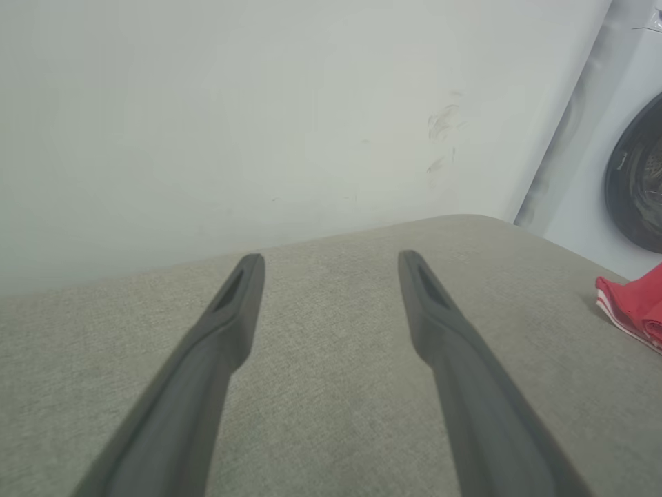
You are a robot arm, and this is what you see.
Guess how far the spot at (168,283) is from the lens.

0.279 m

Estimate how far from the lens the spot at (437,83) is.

0.601 m

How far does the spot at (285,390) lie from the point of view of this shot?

0.196 m

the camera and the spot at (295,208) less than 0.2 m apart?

no

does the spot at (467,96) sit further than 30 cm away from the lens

yes

